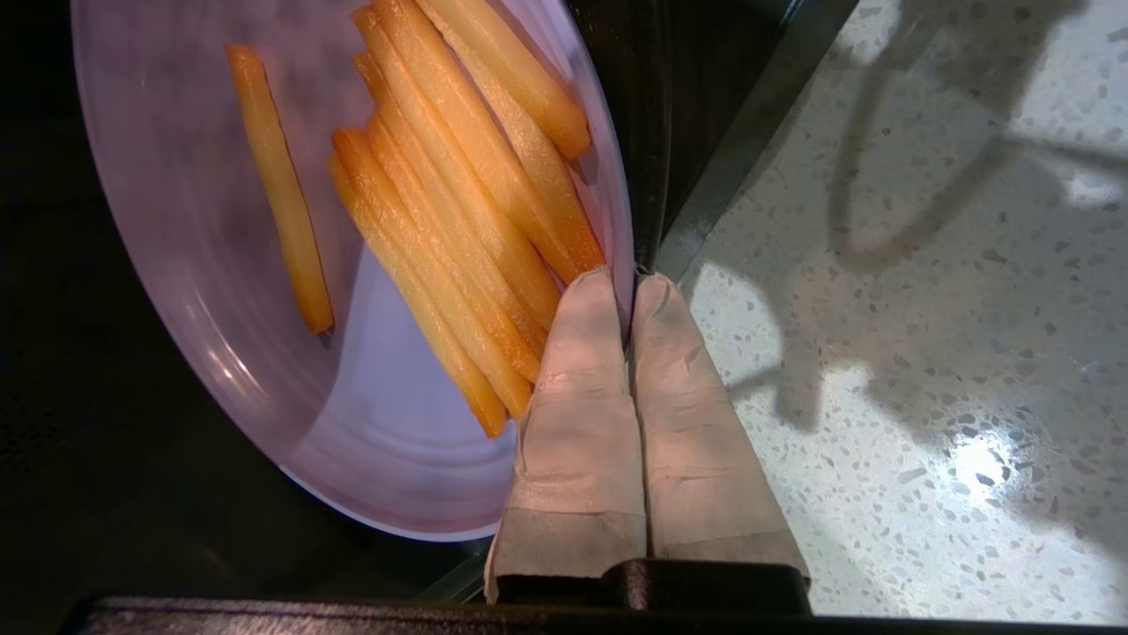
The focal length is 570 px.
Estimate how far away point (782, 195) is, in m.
0.178
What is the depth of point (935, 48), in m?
0.142
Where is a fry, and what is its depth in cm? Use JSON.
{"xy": [248, 73], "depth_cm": 18.5}
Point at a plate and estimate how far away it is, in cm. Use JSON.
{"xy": [342, 399], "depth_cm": 20.8}
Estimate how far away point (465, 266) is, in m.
0.159
